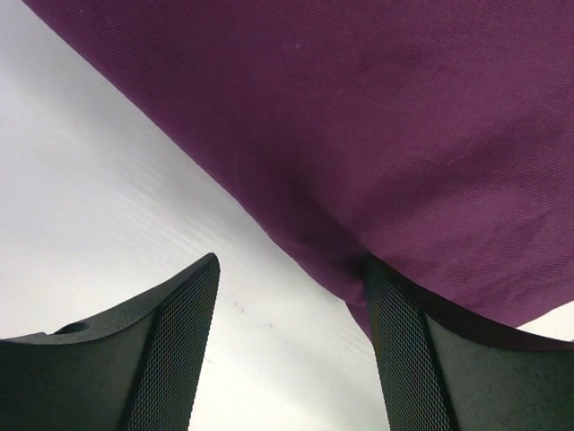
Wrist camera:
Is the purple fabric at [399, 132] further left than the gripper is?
no

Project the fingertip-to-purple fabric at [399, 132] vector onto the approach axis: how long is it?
about 21 mm

